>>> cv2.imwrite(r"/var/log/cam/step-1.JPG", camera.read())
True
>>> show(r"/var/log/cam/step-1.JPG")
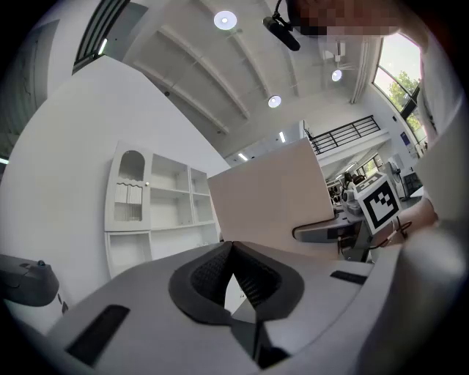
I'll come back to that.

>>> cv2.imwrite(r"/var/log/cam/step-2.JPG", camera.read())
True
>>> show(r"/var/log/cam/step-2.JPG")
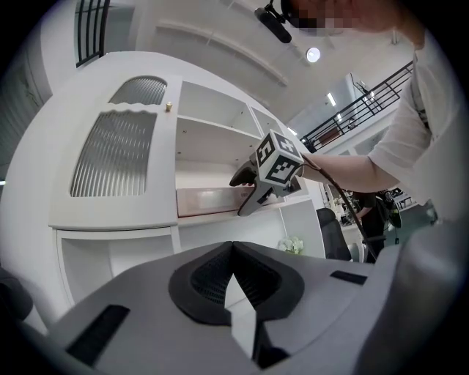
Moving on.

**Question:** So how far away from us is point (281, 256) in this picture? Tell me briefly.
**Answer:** Point (281, 256) sits 73 millimetres from the camera.

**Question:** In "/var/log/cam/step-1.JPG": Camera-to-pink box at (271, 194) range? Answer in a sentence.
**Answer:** The pink box at (271, 194) appears at a camera distance of 208 millimetres.

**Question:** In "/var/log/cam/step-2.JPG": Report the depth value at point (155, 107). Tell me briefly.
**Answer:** The camera is separated from point (155, 107) by 235 millimetres.

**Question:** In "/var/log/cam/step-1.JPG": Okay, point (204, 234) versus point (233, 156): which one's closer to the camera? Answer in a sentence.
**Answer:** Comparing how far point (204, 234) and point (233, 156) are from the camera, the nearer is point (204, 234).

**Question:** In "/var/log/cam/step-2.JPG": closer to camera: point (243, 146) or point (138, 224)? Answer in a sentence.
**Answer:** From the camera's viewpoint, the closer of point (243, 146) and point (138, 224) is point (138, 224).

